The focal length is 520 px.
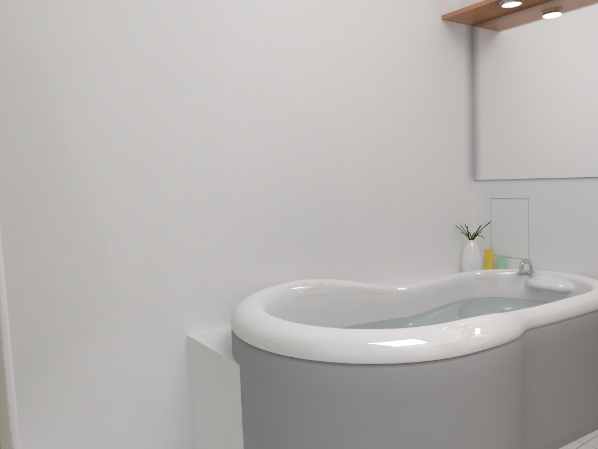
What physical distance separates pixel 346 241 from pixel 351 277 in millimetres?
186

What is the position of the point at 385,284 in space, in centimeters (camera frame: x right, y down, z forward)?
(45, 31, 269)

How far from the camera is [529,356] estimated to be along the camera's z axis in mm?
1884

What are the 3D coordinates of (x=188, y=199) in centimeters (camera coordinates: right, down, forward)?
(-44, -10, 206)

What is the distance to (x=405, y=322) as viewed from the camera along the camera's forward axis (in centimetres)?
232

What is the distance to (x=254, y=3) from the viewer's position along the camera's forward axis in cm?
218

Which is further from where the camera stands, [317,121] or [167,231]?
[317,121]

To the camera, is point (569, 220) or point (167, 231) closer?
point (167, 231)

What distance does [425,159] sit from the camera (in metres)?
2.82

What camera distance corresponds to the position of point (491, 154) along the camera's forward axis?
9.68 feet

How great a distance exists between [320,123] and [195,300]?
981mm

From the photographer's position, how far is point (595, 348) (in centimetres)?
212

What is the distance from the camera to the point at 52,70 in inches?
69.2

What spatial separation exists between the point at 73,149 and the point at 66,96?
18cm

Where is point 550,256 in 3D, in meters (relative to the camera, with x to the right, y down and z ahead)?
(1.32, 0.17, 2.72)

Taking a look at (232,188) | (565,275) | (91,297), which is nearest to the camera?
(91,297)

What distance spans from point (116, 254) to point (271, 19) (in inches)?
46.4

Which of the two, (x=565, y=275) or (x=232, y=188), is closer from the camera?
(x=232, y=188)

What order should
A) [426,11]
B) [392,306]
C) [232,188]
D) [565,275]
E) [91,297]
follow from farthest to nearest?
[426,11]
[565,275]
[392,306]
[232,188]
[91,297]

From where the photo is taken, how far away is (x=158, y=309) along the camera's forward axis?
2007 millimetres

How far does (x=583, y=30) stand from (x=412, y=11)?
0.82m

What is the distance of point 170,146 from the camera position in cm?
200

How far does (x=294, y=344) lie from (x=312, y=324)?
0.75m
